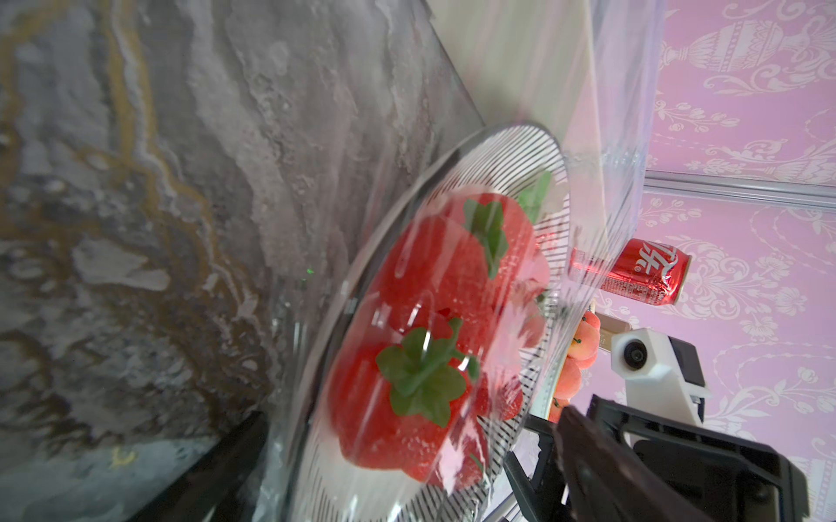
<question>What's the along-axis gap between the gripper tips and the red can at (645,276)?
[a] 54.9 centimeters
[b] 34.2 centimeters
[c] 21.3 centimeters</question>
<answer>[c] 21.3 centimeters</answer>
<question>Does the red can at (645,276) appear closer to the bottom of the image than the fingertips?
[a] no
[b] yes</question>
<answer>[a] no</answer>
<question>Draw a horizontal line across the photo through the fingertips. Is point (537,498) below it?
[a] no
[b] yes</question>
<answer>[b] yes</answer>
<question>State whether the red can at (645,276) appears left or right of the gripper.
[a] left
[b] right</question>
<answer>[b] right</answer>
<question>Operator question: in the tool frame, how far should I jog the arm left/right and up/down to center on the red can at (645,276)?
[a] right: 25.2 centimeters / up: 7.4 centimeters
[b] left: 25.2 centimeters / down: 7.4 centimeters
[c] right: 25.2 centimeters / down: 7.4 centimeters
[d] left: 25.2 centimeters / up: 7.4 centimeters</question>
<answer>[c] right: 25.2 centimeters / down: 7.4 centimeters</answer>
